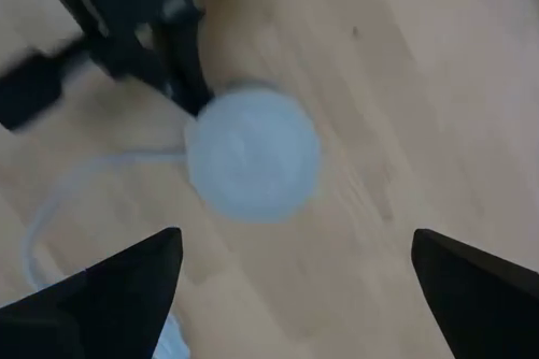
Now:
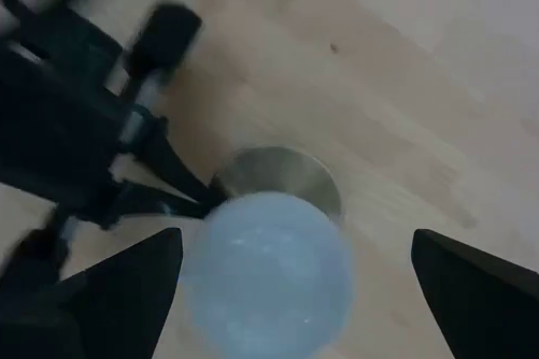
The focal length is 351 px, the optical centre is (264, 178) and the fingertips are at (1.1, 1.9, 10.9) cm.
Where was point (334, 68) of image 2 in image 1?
[347, 48]
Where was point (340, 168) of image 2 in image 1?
[316, 132]
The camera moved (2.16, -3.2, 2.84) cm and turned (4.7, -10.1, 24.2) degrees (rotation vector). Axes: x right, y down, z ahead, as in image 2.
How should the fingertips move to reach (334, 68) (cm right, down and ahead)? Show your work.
Match in image 1: (347, 48)
Lens distortion: small
With the camera's turn undone = (347, 48) rotated by (-4.7, 10.1, -24.2) degrees = (353, 39)
Disparity in y = 39 − 68 = -29 px
Pixels from centre = 39 − 178 = -139 px
Depth = (focal length × move down − pixels from centre × move ahead) / disparity = (351 × (-3.2) − (-139) × 2.84) / (-29) = (-1123.2 − (-394.76)) / (-29) = -728.44 / (-29) = 25.1 cm
Right of the camera = (x − centre x) × depth / focal length = (334 − 264) × 25.1 / 351 = 5.0 cm
Down from the camera = (y − centre y) × depth / focal length = (68 − 178) × 25.1 / 351 = -7.9 cm
Offset = (right, down, depth) − fingertips = (5.0, -7.9, 25.1) − (1.1, 1.9, 10.9) = (3.9, -9.8, 14.2) cm
Between the fingers? no
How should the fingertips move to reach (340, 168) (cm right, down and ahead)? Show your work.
Match in image 1: (316, 132)
Lens distortion: small
With the camera's turn undone = (316, 132) rotated by (-4.7, 10.1, -24.2) degrees = (360, 128)
Disparity in y = 128 − 168 = -40 px
Pixels from centre = 128 − 178 = -50 px
Depth = (focal length × move down − pixels from centre × move ahead) / disparity = (351 × (-3.2) − (-50) × 2.84) / (-40) = (-1123.2 − (-142)) / (-40) = -981.2 / (-40) = 24.5 cm
Right of the camera = (x − centre x) × depth / focal length = (340 − 264) × 24.5 / 351 = 5.3 cm
Down from the camera = (y − centre y) × depth / focal length = (168 − 178) × 24.5 / 351 = -0.7 cm
Offset = (right, down, depth) − fingertips = (5.3, -0.7, 24.5) − (1.1, 1.9, 10.9) = (4.2, -2.6, 13.6) cm
Between the fingers? no
